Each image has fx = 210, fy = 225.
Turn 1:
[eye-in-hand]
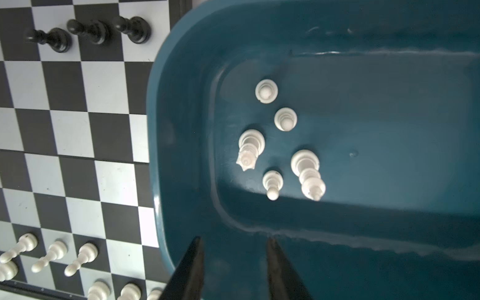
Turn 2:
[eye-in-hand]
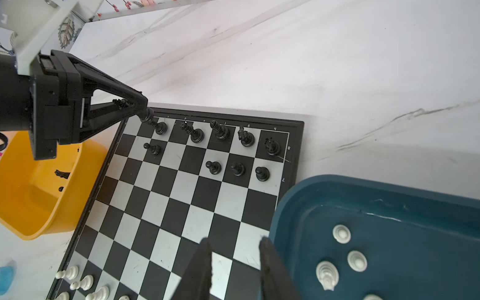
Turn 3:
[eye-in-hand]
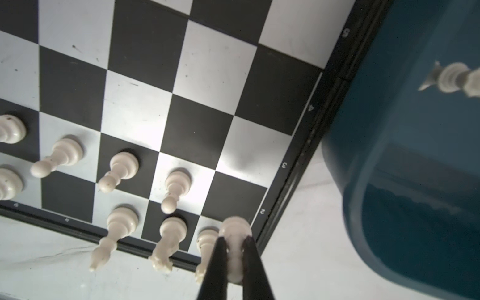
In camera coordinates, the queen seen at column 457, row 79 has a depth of 94 mm.
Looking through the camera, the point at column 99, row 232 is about 153 mm away.
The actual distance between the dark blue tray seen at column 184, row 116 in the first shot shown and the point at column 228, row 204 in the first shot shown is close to 86 mm.
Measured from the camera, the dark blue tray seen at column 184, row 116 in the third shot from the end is 127 mm away.
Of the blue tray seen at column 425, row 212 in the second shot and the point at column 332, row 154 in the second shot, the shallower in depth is the blue tray seen at column 425, row 212 in the second shot.
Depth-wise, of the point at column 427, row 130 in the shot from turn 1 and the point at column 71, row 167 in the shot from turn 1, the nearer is the point at column 427, row 130 in the shot from turn 1.
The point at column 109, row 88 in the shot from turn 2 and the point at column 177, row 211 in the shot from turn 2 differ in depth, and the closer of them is the point at column 109, row 88 in the shot from turn 2.
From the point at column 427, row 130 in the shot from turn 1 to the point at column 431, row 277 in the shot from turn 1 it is 94 mm.
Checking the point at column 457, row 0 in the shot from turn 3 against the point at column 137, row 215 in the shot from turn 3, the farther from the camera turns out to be the point at column 137, row 215 in the shot from turn 3.
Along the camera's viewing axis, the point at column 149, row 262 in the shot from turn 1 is 191 mm out.
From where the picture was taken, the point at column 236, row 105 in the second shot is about 316 mm away.
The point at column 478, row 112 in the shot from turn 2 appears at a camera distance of 213 mm.
